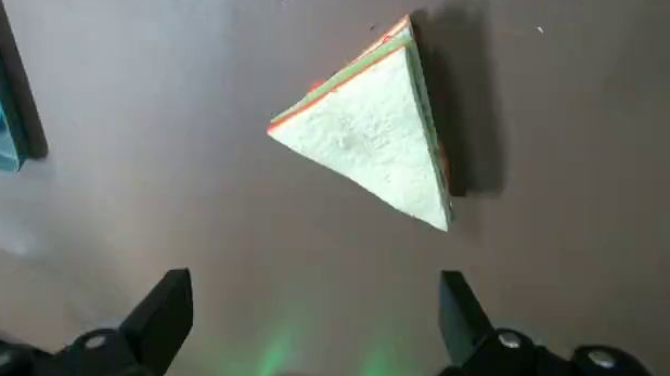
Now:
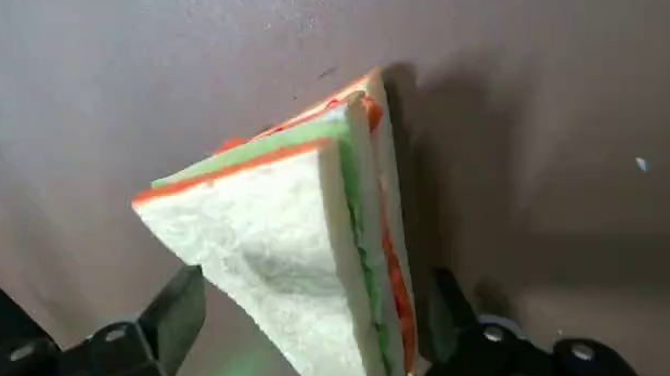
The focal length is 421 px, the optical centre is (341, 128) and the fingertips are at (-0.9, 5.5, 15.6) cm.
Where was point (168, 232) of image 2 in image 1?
[299, 139]
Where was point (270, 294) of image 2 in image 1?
[372, 153]
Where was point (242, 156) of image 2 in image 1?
[357, 67]
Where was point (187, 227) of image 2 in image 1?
[315, 128]
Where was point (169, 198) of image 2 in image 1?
[304, 112]
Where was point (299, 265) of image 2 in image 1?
[395, 118]
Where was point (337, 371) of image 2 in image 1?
[418, 186]
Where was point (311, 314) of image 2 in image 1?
[401, 153]
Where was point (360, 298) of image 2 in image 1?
[427, 132]
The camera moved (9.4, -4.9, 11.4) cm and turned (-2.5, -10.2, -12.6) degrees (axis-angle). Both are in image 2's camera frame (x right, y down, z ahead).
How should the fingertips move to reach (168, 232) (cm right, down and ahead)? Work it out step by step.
In image 1: (299, 139)
Lens distortion: small
Without the rotation = (299, 139) rotated by (2.5, 10.2, 12.6) degrees = (374, 120)
Shift in x = 374 − 168 = 206 px
Pixels from centre = 374 − 341 = 33 px
Depth = (focal length × move right − pixels from centre × move ahead) ÷ shift = (421 × 9.4 − 33 × 11.4) ÷ 206 = (3957.4 − 376.2) ÷ 206 = 3581.2 ÷ 206 = 17.4 cm
Right of the camera = (x − centre x) × depth ÷ focal length = (168 − 341) × 17.4 ÷ 421 = -7.2 cm
Down from the camera = (y − centre y) × depth ÷ focal length = (232 − 128) × 17.4 ÷ 421 = 4.3 cm
From the fingertips = (right, down, depth) − fingertips = (-7.2, 4.3, 17.4) − (-0.9, 5.5, 15.6) = (-6.3, -1.2, 1.8) cm
If I closed now, would that point be between the fingertips? no
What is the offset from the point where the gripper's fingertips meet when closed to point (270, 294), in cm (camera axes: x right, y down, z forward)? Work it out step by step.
In image 1: (372, 153)
Lens distortion: small
Without the rotation = (372, 153) rotated by (2.5, 10.2, 12.6) degrees = (444, 150)
Shift in x = 444 − 270 = 174 px
Pixels from centre = 444 − 341 = 103 px
Depth = (focal length × move right − pixels from centre × move ahead) ÷ shift = (421 × 9.4 − 103 × 11.4) ÷ 174 = (3957.4 − 1174.2) ÷ 174 = 2783.2 ÷ 174 = 16.0 cm
Right of the camera = (x − centre x) × depth ÷ focal length = (270 − 341) × 16.0 ÷ 421 = -2.7 cm
Down from the camera = (y − centre y) × depth ÷ focal length = (294 − 128) × 16.0 ÷ 421 = 6.3 cm
From the fingertips = (right, down, depth) − fingertips = (-2.7, 6.3, 16.0) − (-0.9, 5.5, 15.6) = (-1.8, 0.8, 0.4) cm
If I closed now, would that point be between the fingertips? yes
